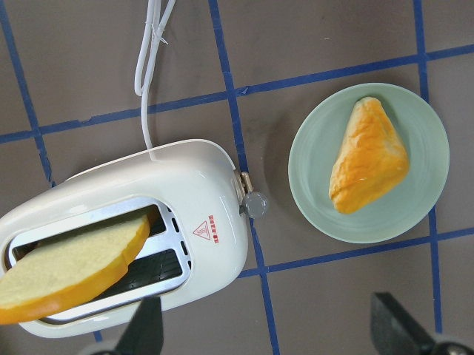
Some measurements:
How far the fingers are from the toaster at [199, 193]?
Something like 13.5 centimeters.
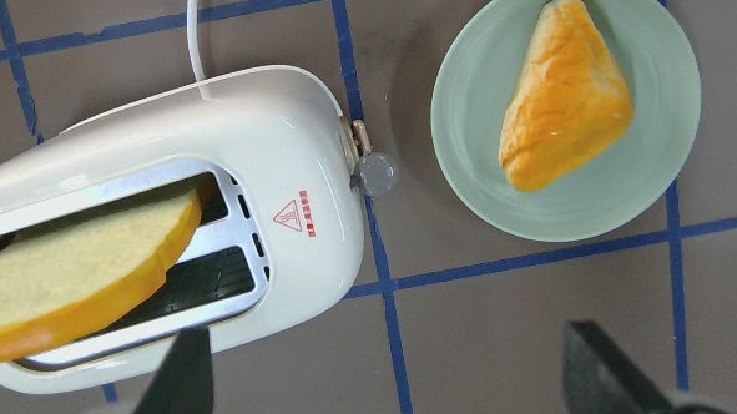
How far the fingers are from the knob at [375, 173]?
Something like 15.6 centimeters.
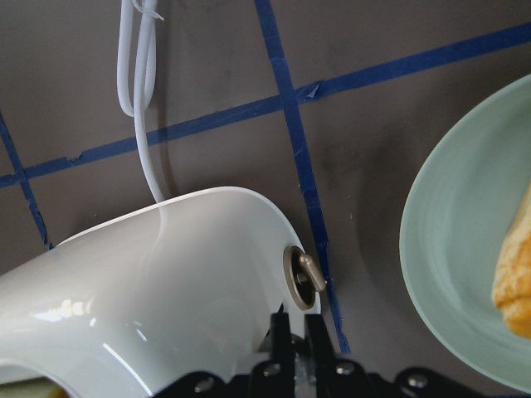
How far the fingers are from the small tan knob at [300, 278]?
Something like 7.0 centimeters.
